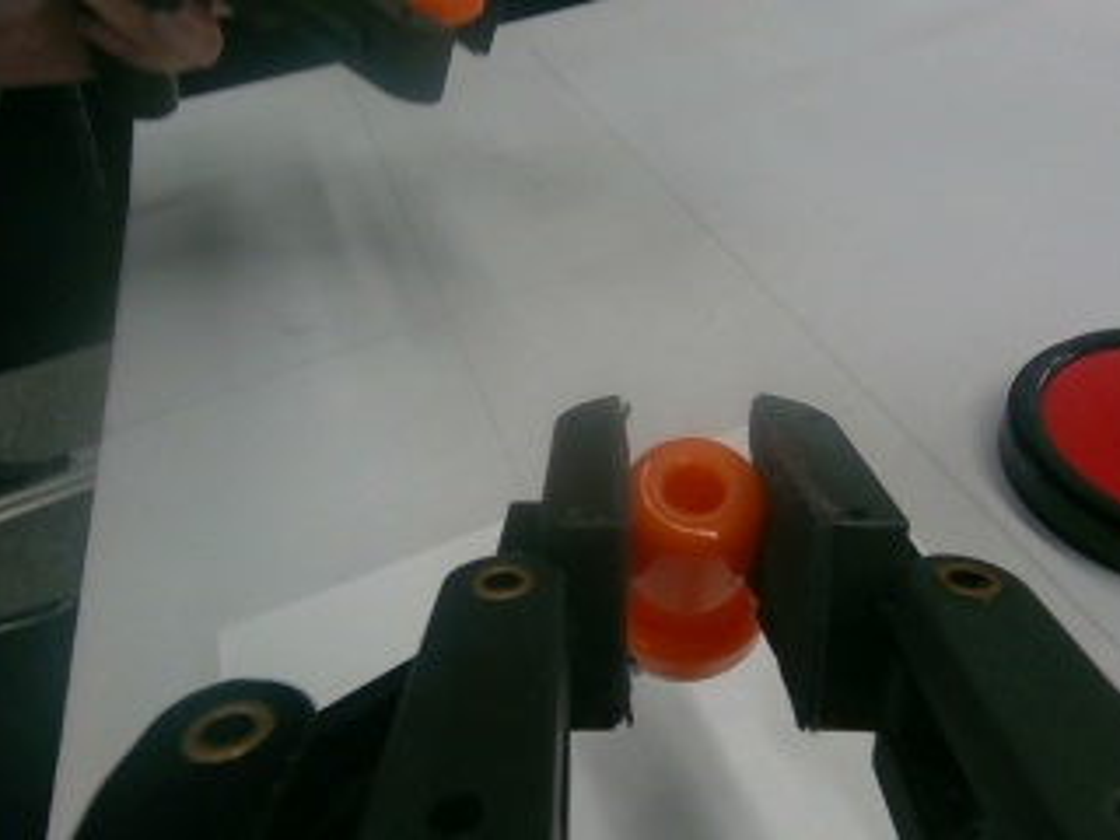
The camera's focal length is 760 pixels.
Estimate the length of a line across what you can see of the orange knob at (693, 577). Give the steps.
Actual span ≈ 2.9 cm
Endpoints: (691, 677), (698, 439)
Apparent span = √((698 − 691)² + (677 − 439)²) = 238 px
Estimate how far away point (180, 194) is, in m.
0.321
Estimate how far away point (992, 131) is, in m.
0.284
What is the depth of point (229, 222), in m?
0.300
